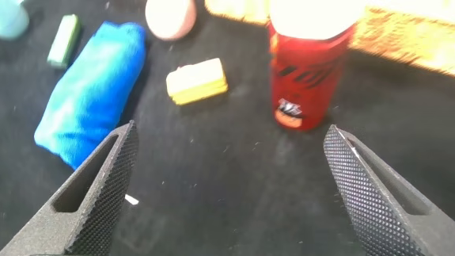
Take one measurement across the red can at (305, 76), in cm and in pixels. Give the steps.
Real size ≈ 5.0 cm
Edge pixels: (271, 76), (338, 77)
Size in the image = √((338 - 271)² + (77 - 76)²) = 67 px
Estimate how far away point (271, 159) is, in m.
0.277
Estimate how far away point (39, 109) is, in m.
0.382
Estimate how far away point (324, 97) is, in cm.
21.6
